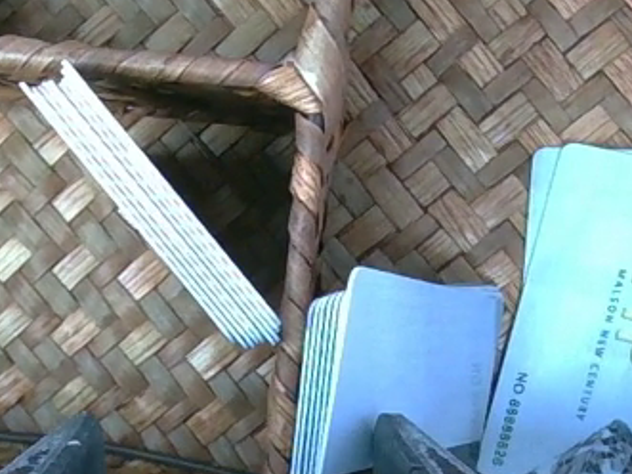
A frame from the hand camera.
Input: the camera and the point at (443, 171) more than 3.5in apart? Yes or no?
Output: yes
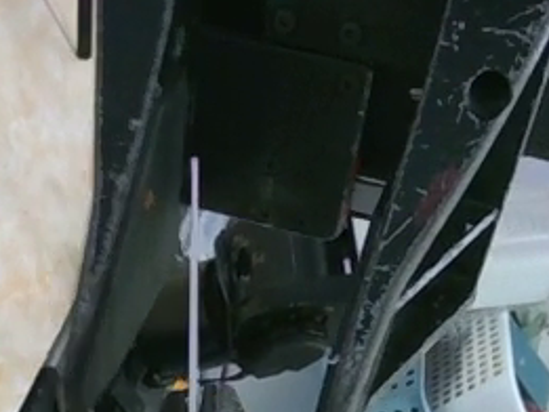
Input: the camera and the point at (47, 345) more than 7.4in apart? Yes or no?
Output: yes
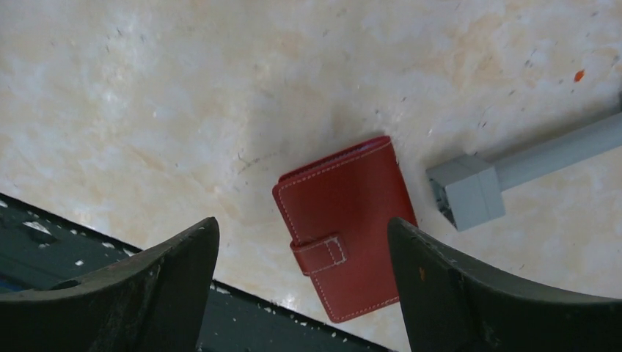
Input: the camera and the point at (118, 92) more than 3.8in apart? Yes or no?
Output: yes
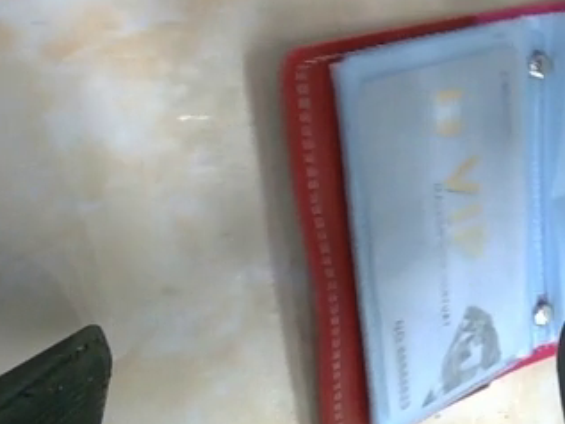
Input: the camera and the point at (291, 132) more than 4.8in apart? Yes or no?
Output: yes
